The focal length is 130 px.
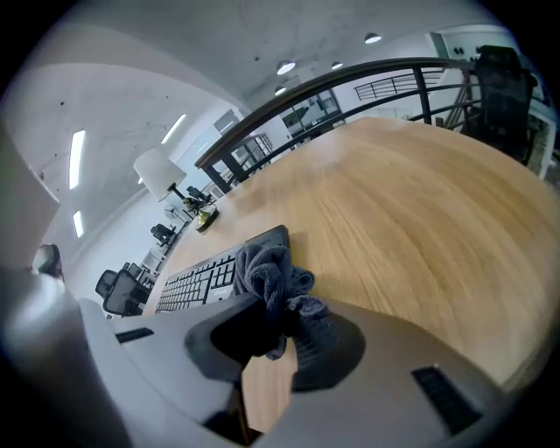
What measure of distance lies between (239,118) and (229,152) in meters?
4.50

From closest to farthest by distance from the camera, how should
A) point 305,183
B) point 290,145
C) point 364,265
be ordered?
point 364,265, point 305,183, point 290,145

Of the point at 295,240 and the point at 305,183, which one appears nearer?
the point at 295,240

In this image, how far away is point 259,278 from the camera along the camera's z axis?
9.3 cm

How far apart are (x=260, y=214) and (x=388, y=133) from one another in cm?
39.5

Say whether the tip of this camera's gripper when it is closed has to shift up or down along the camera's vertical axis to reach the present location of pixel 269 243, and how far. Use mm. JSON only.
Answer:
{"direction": "up", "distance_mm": 30}

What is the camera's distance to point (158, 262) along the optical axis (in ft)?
13.01

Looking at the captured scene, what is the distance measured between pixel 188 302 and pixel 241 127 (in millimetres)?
743

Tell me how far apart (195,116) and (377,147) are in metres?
5.59

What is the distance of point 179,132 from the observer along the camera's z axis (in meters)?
3.42

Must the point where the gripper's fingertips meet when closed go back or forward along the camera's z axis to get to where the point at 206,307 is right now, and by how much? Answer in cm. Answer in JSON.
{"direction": "back", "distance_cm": 3.7}

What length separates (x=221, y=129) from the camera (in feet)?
12.32

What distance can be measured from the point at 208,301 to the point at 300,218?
0.645 ft

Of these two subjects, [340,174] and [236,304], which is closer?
[236,304]

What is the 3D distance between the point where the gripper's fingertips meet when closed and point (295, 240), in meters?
0.10

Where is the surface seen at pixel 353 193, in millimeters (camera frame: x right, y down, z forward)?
(113, -51, 183)

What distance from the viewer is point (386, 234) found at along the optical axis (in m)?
0.12

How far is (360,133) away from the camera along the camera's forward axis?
0.32 metres

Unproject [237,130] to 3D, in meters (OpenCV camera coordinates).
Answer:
(-0.213, -0.492, 0.570)

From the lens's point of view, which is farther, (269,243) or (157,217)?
(157,217)

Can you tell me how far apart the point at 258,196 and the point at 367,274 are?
345mm

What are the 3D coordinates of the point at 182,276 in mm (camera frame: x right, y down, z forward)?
(-244, 124, 278)

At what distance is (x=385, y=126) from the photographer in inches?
10.71

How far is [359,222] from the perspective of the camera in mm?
147

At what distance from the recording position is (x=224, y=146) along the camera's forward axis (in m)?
0.61

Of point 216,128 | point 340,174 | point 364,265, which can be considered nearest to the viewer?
point 364,265

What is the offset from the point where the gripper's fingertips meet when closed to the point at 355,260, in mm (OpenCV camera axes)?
(85, -19, 15)
